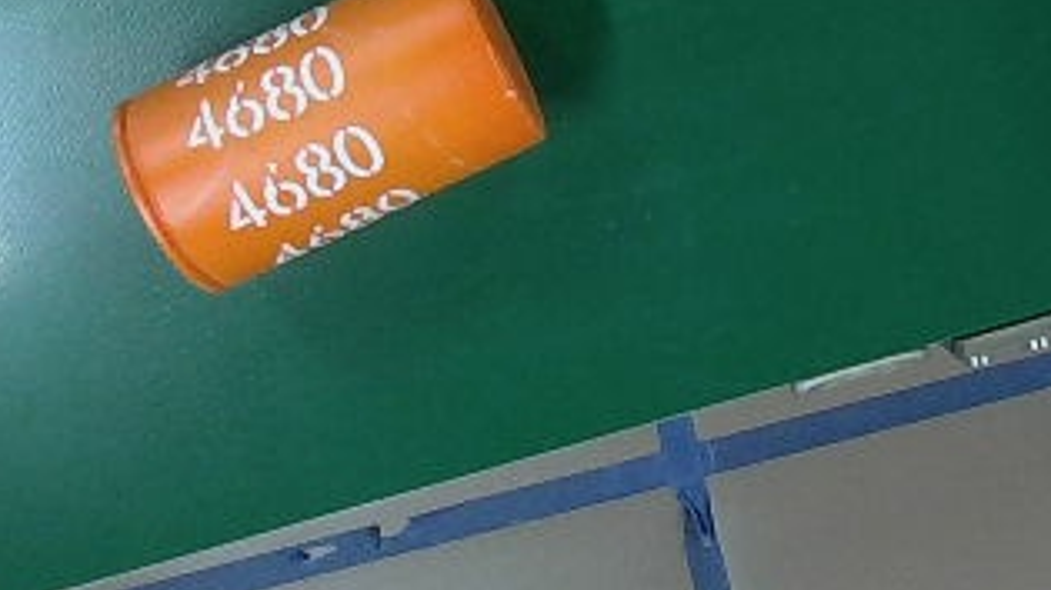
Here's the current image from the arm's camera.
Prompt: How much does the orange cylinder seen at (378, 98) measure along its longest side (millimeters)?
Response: The longest measurement of the orange cylinder seen at (378, 98) is around 85 millimeters.

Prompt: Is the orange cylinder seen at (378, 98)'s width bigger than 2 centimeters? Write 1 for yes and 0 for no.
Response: 1

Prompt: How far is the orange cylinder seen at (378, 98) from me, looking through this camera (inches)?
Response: The orange cylinder seen at (378, 98) appears at a camera distance of 12.7 inches.

